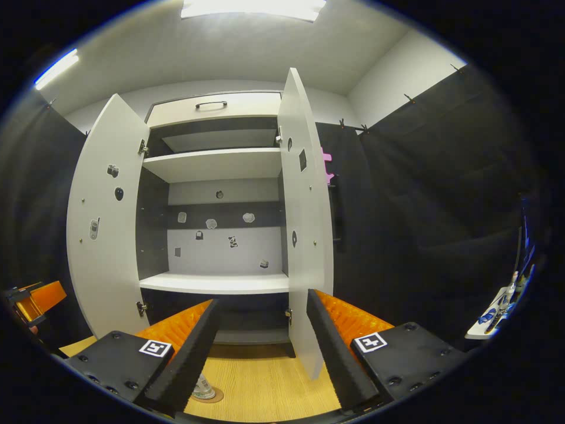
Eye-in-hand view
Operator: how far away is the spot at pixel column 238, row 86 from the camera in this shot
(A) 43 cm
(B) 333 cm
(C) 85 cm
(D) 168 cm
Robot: (D)
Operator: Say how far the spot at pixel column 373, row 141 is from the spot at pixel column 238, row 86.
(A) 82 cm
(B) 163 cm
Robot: (B)
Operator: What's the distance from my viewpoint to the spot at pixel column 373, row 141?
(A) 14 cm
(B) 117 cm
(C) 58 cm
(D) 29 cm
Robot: (B)
